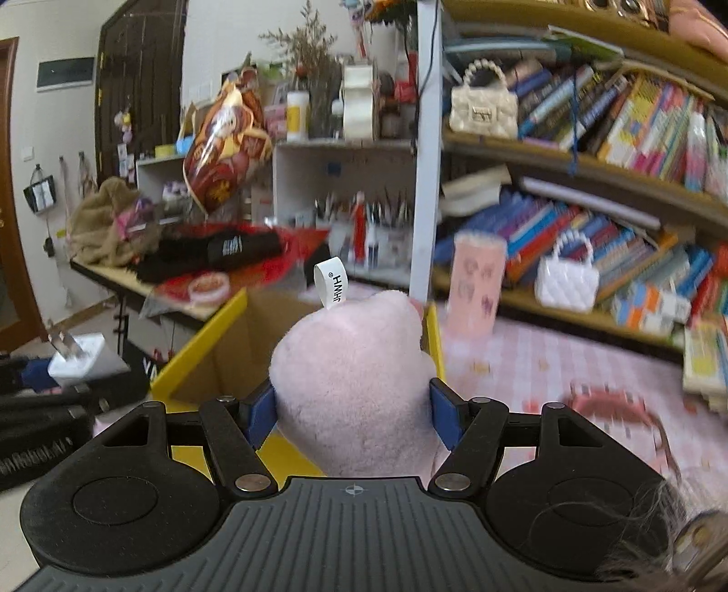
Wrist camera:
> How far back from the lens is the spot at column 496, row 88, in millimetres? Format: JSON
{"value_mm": 478}
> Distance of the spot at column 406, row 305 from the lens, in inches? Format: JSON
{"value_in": 5.3}
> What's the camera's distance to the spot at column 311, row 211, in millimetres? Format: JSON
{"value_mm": 926}
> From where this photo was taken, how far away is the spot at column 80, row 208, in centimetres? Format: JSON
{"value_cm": 82.6}
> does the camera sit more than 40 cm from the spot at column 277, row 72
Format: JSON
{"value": true}
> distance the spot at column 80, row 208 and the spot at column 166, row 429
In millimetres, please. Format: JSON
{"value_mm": 1192}
